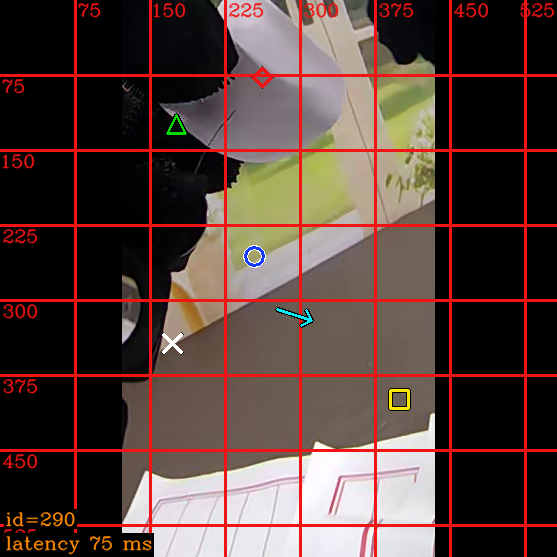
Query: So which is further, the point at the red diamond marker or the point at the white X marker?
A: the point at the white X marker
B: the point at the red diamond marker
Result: A
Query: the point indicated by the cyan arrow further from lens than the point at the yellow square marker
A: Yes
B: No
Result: A
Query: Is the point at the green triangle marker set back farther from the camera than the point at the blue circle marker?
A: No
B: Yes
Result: A
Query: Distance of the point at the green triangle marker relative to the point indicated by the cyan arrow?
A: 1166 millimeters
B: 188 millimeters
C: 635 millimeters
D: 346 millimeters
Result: D
